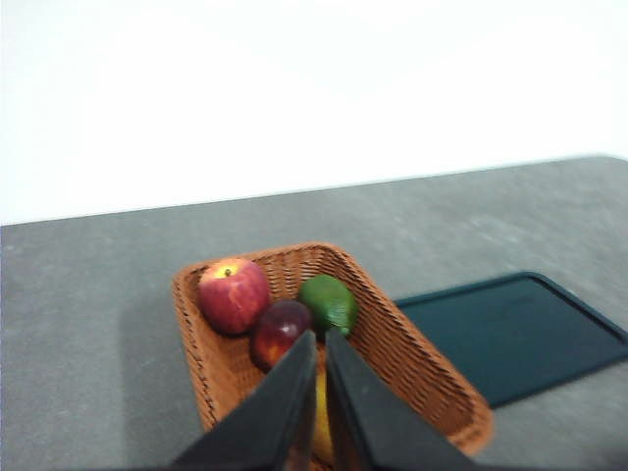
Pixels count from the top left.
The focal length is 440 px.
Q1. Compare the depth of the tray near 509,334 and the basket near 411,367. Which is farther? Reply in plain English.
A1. The tray is deeper.

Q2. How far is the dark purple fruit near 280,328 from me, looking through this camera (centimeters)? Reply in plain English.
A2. I'd estimate 39.7 cm.

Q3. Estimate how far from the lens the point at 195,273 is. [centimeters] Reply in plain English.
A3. I'd estimate 47.7 cm.

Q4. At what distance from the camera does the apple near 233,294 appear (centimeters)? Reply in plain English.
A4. That's 42.8 cm.

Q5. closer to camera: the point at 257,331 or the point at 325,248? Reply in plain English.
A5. The point at 257,331 sits closer.

